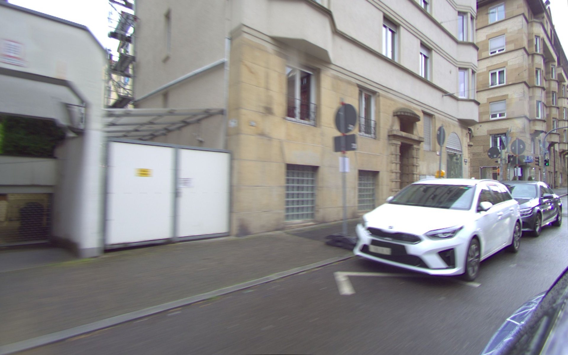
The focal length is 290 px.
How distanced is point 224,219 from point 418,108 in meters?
10.4

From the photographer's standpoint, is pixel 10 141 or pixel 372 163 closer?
pixel 372 163

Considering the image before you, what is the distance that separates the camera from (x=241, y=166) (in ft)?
23.2

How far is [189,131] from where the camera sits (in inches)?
378

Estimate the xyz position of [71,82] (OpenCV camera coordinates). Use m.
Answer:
(-3.57, -1.50, 5.02)

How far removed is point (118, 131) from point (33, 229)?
815 cm

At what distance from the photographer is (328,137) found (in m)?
9.15

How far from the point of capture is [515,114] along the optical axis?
28612 millimetres

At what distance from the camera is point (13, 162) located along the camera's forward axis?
1081 cm

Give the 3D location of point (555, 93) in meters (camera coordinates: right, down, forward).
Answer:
(33.77, -9.56, 36.00)

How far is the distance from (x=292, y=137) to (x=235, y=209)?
2559 mm

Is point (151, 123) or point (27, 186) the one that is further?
point (27, 186)

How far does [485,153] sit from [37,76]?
36021 millimetres

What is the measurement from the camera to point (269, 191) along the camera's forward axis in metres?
7.62

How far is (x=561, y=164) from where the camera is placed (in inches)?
1608

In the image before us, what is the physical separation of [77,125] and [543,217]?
443 inches

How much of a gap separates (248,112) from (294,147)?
1.72 m

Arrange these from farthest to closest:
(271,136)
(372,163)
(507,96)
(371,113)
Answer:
1. (507,96)
2. (371,113)
3. (372,163)
4. (271,136)

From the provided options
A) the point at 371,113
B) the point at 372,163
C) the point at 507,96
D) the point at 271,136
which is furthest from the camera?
the point at 507,96

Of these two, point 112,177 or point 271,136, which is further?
point 271,136

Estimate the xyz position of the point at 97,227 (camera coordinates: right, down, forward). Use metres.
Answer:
(-3.25, 0.92, 5.22)

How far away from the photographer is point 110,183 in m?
5.46

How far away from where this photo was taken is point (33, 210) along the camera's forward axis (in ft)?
42.9
